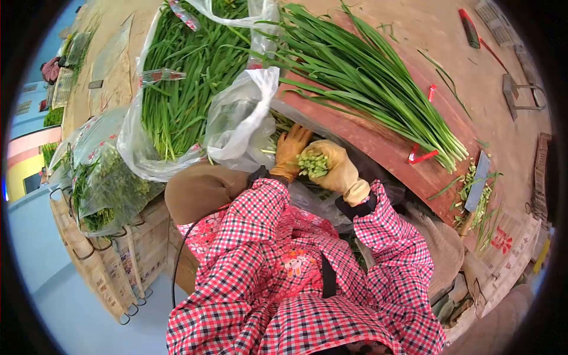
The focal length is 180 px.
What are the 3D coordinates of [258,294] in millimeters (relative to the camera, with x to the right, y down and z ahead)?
(-52, 244, 338)

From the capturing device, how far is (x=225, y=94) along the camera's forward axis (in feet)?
0.83

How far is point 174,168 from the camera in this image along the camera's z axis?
0.45 metres

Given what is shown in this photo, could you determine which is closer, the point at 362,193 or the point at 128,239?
the point at 362,193

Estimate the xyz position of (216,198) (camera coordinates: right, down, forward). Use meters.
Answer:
(-0.135, 0.033, 0.353)

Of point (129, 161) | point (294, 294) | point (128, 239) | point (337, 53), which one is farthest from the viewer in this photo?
point (128, 239)

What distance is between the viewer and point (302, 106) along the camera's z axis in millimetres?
328

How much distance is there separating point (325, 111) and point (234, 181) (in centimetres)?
25.1

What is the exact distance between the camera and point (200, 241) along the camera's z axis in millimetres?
319

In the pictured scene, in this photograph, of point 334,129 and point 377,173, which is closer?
point 334,129

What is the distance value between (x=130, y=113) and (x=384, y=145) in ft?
2.05

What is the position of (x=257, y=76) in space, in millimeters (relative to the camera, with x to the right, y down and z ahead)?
(-31, -126, 189)

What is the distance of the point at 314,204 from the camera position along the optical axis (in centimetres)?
59.6

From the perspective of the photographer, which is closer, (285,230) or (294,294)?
(294,294)

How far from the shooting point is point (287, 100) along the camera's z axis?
32.9 cm

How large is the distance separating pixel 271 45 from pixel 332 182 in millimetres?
340

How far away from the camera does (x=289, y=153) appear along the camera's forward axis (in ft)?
1.66

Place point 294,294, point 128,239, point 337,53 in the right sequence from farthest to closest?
point 128,239 > point 294,294 > point 337,53

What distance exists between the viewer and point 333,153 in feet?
1.07

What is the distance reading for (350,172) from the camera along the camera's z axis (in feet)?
1.12

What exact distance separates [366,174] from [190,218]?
44.4cm

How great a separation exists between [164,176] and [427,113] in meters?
0.66

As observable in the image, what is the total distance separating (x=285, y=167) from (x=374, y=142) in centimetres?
24.1
